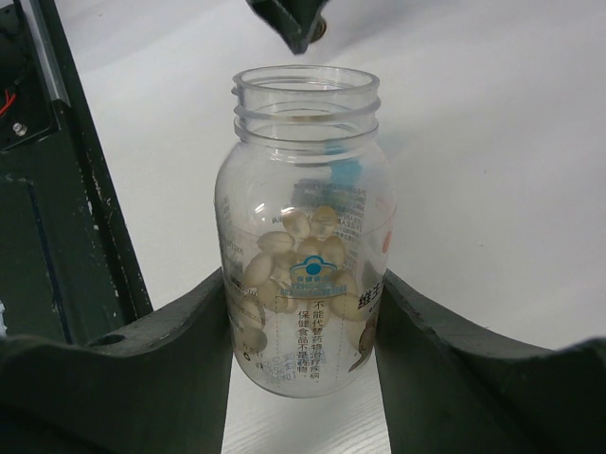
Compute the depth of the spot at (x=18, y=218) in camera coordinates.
approximately 401mm
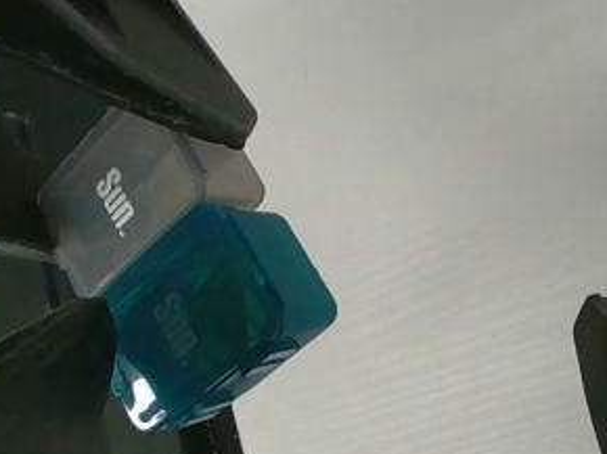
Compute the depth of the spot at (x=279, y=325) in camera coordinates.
approximately 141mm
